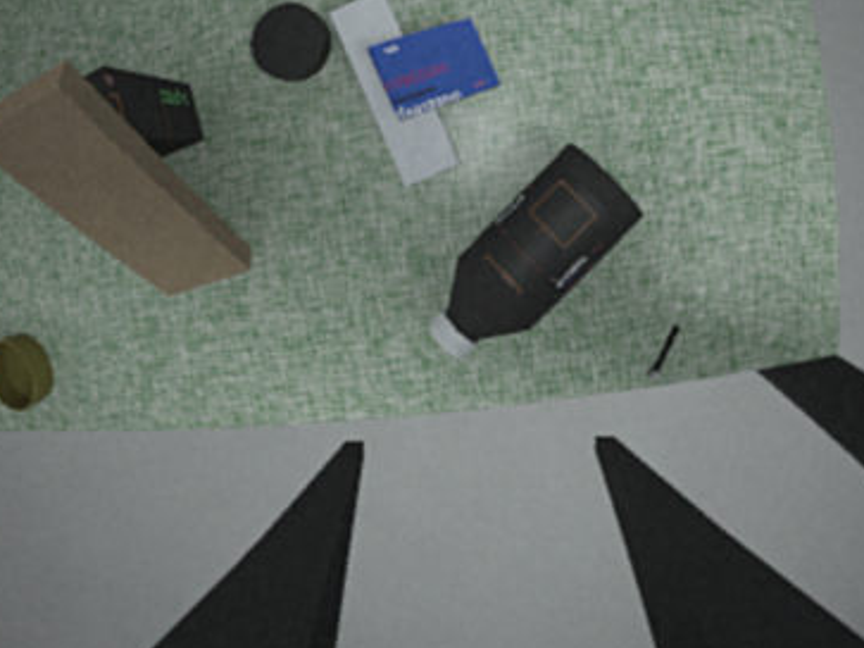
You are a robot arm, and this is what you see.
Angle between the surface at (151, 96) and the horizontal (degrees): 90 deg
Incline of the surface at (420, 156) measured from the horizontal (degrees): 0 deg
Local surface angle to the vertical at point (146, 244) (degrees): 38 deg
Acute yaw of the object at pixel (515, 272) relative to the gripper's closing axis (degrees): 46 deg
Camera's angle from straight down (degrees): 16 deg
